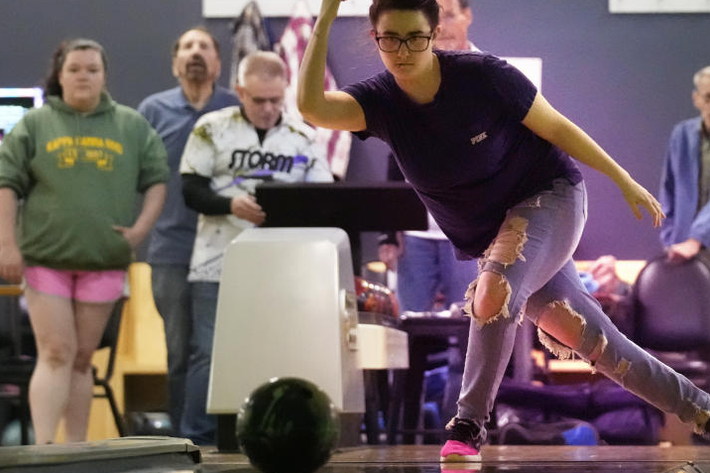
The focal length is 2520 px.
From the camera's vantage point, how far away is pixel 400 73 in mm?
5765

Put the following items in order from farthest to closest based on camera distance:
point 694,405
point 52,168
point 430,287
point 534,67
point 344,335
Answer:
1. point 534,67
2. point 430,287
3. point 52,168
4. point 344,335
5. point 694,405

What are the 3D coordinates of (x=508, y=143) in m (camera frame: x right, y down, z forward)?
(0.36, -0.22, 5.98)

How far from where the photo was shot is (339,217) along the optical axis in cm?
829

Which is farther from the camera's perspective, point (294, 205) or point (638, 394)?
point (294, 205)

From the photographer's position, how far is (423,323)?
9.99m

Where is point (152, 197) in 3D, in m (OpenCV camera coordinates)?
(-0.76, -0.14, 9.43)

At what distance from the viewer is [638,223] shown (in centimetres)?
1503

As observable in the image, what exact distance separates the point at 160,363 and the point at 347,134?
177 cm

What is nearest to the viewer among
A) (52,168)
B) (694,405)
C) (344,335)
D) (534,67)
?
(694,405)

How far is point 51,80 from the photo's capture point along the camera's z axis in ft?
30.5

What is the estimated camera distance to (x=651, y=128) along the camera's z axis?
15.3 meters

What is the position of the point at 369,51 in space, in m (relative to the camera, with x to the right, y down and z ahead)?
(0.04, -0.48, 6.57)

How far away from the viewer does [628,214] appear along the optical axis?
1495cm

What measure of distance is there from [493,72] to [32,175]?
3579 millimetres

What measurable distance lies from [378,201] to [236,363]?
85 cm

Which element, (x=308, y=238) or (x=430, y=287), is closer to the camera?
(x=308, y=238)

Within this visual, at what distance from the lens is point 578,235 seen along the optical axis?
6.12 meters

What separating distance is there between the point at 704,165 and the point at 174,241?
276 centimetres

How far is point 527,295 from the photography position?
19.2 feet

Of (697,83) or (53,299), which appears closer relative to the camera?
(53,299)

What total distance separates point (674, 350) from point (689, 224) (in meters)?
0.92

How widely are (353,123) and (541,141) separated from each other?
1.62 ft
